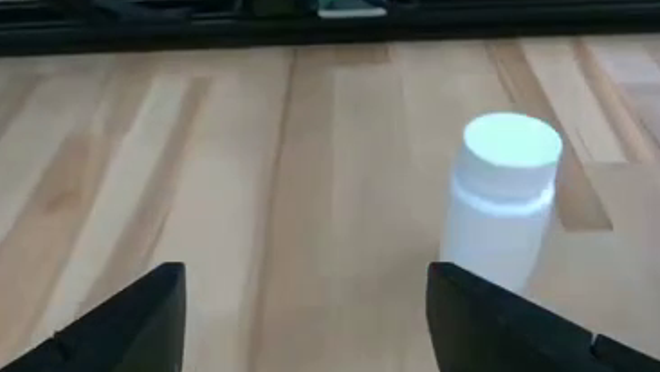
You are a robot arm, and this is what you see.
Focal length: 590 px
Question: Give me the direct distance from pixel 17,320 to pixel 590,277.
(A) 26cm
(B) 9cm
(C) 15cm
Answer: A

Question: camera to pixel 100,239 distance pls
(A) 48cm
(B) 29cm
Answer: B

Question: How much further from the lens than pixel 17,320 is pixel 26,46?
(A) 36cm
(B) 64cm
(C) 114cm
(D) 20cm
Answer: D

Question: Distance from pixel 26,46 to pixel 49,141?
(A) 22cm
(B) 14cm
(C) 33cm
Answer: B

Question: Say the depth of pixel 590,277.
(A) 27cm
(B) 44cm
(C) 72cm
(D) 117cm
Answer: A

Question: From where this photo was taken, how far away is pixel 49,141?
(A) 36cm
(B) 23cm
(C) 15cm
(D) 9cm
Answer: A

Question: Is pixel 482,163 further back in the scene than pixel 511,18?
(A) No
(B) Yes
Answer: A

Question: Between pixel 482,163 and pixel 100,239, how far is it?
(A) 12cm
(B) 30cm
(C) 19cm
Answer: C

